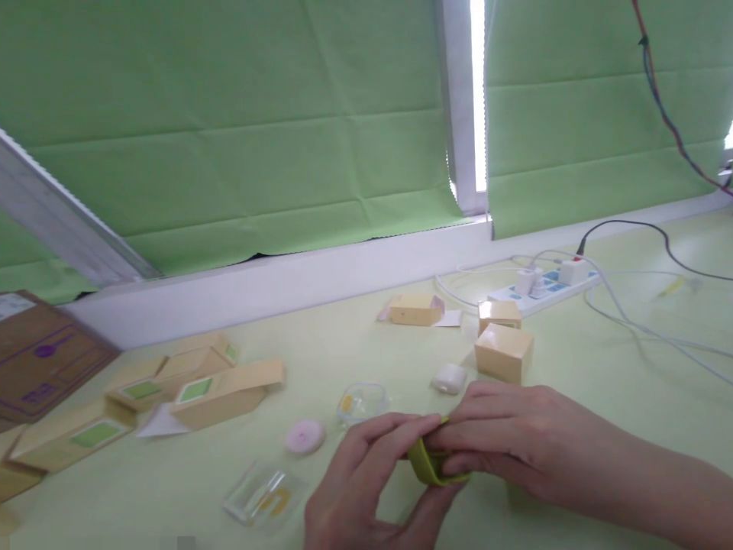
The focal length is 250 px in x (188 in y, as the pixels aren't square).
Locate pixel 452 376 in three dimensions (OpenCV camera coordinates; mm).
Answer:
(99, 154, 271)

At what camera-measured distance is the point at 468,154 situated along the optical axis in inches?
20.84

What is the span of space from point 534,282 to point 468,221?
0.252 metres

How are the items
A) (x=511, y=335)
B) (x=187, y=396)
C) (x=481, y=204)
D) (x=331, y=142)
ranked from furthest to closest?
1. (x=481, y=204)
2. (x=331, y=142)
3. (x=187, y=396)
4. (x=511, y=335)

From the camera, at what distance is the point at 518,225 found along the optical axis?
54.0 centimetres

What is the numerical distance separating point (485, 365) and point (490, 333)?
4.9 centimetres

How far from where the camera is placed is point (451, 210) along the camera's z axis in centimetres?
58.5

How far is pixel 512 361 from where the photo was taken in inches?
9.29

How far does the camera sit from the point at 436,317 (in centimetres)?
40.5

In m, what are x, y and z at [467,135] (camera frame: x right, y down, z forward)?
(0.214, -0.390, 0.506)

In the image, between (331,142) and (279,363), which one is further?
(331,142)

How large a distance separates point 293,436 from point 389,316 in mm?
250

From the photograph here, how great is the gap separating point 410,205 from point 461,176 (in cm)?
14.3

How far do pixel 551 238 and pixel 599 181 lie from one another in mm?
206

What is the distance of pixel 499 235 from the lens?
54.7 cm

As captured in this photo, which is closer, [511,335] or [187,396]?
[511,335]

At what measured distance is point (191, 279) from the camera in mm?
546

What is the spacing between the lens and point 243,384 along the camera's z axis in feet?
1.075

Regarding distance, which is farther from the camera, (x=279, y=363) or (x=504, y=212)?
(x=504, y=212)

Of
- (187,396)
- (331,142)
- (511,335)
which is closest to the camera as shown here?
(511,335)

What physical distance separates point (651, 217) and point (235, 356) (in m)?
1.071

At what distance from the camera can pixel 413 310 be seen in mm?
409

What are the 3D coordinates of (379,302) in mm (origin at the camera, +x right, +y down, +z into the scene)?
(30, 77, 524)
